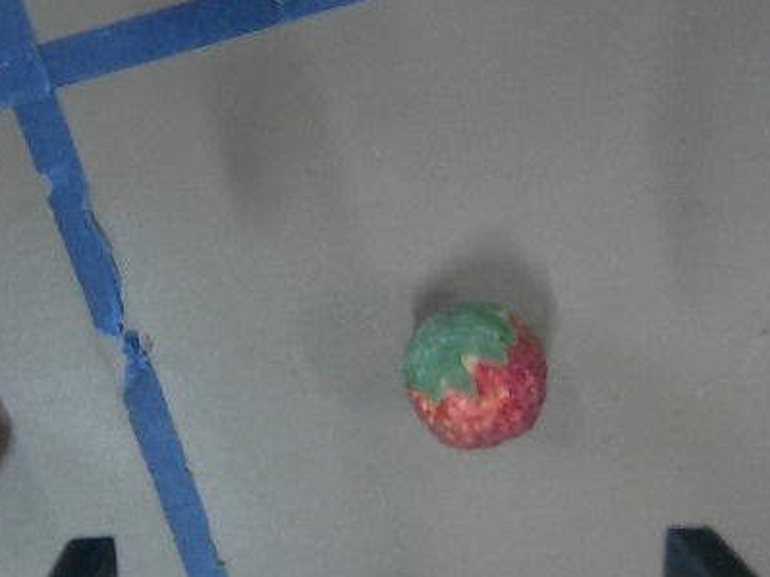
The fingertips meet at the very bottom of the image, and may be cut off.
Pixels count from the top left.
pointing line of jaws within 0.014 metres of the strawberry at [475, 363]
Write 1 for yes and 0 for no.
0
Is the gripper going to be short of the strawberry at [475, 363] even after moving 0.02 metres in the direction it points? Write 1 for yes and 0 for no.
1
